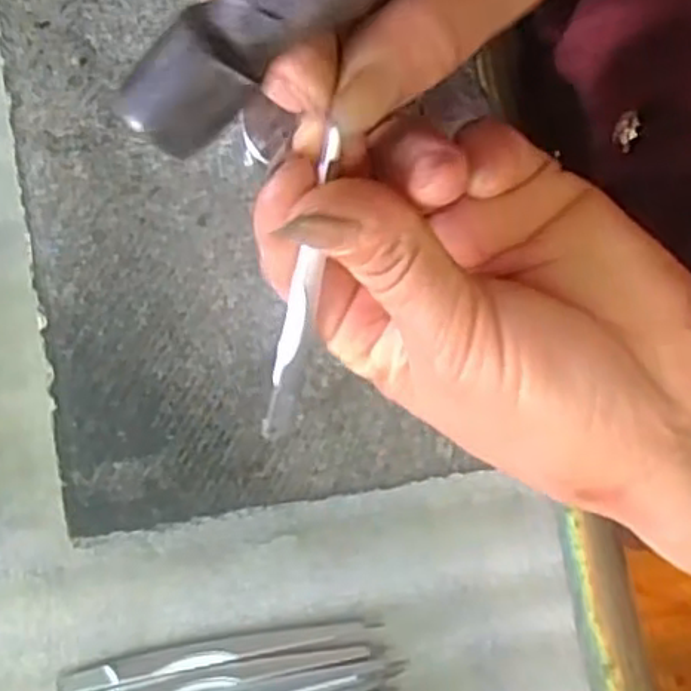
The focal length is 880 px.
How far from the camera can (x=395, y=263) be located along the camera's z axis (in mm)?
199

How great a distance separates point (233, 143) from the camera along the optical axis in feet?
0.870

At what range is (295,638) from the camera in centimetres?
31.5

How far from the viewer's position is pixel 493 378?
0.667 feet

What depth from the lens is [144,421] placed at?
25.6cm

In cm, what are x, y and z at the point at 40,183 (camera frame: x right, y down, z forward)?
(-9.2, -4.9, 25.4)

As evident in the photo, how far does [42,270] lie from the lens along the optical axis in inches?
9.97

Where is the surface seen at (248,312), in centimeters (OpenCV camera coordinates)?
(-3.0, -1.1, 26.4)

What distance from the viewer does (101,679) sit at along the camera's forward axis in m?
0.302

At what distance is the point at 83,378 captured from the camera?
0.253 m

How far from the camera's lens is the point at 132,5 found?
0.263m

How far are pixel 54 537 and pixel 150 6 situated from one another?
7.06 inches

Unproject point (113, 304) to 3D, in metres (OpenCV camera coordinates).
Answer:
(-0.069, -0.013, 0.257)
